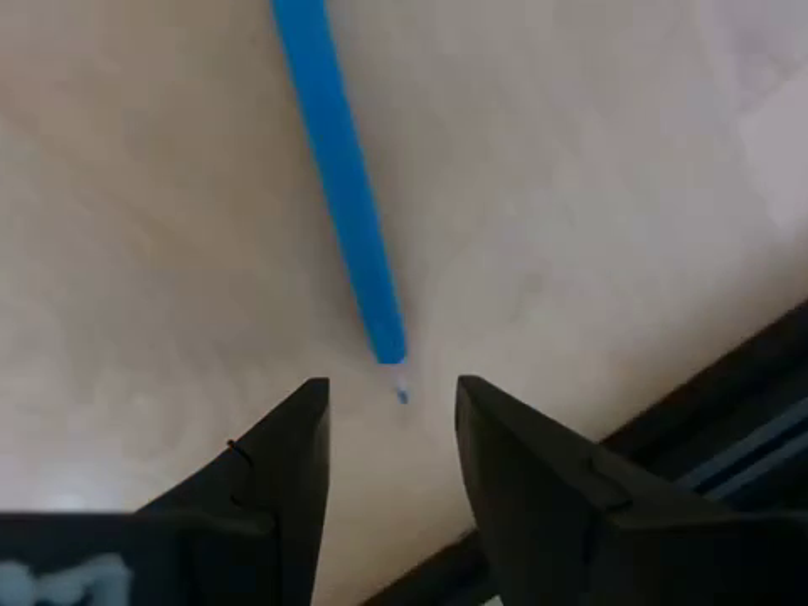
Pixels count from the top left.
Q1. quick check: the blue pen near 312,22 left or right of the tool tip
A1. left

